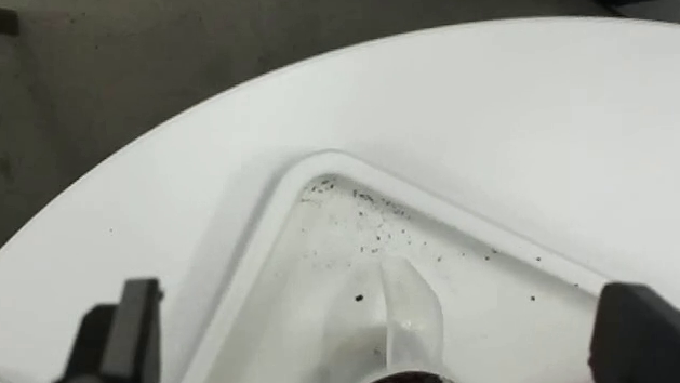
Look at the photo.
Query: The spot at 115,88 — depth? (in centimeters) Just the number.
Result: 122.4
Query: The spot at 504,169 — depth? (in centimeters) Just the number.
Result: 48.1
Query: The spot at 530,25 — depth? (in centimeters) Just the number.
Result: 47.3
